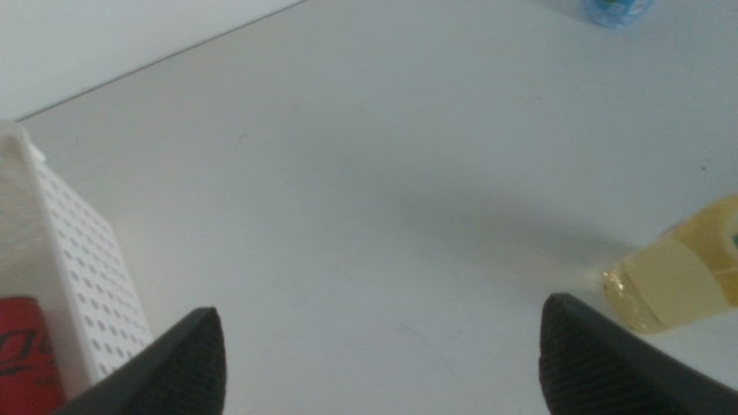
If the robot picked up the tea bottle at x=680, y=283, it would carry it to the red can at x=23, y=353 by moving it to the left in the frame.
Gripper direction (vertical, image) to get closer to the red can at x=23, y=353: down.
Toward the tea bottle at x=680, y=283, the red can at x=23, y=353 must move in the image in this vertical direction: up.
